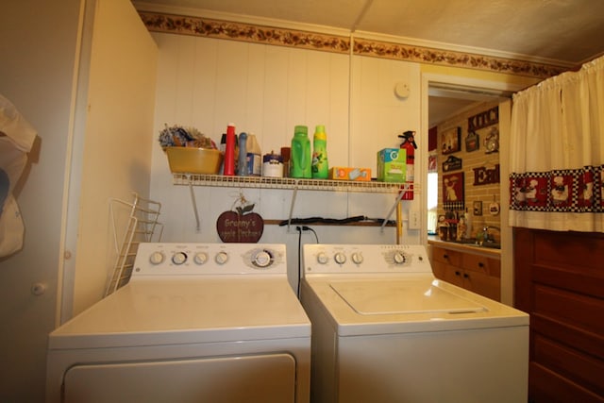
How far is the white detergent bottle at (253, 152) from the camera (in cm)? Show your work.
Opposite edges: (253, 134), (254, 175)
Actual size ≈ 22.3 cm
Size in the image = √((254 − 253)² + (175 − 134)²) = 41 px
Focal length ≈ 250 px
Depth = focal length × actual size / size in the image = 250 × 22.3 / 41 = 136.0 cm
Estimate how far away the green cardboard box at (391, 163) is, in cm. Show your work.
Opposite edges: (391, 147), (391, 182)
Actual size ≈ 19.7 cm
Size in the image = 182 − 147 = 35 px
Depth = focal length × actual size / size in the image = 250 × 19.7 / 35 = 140.7 cm
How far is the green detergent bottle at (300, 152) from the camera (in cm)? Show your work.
Opposite edges: (301, 125), (300, 178)
Actual size ≈ 28.4 cm
Size in the image = √((301 − 300)² + (178 − 125)²) = 53 px
Depth = focal length × actual size / size in the image = 250 × 28.4 / 53 = 134.0 cm
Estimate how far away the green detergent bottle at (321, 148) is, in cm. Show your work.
Opposite edges: (320, 125), (320, 179)
Actual size ≈ 29.2 cm
Size in the image = 179 − 125 = 54 px
Depth = focal length × actual size / size in the image = 250 × 29.2 / 54 = 135.2 cm
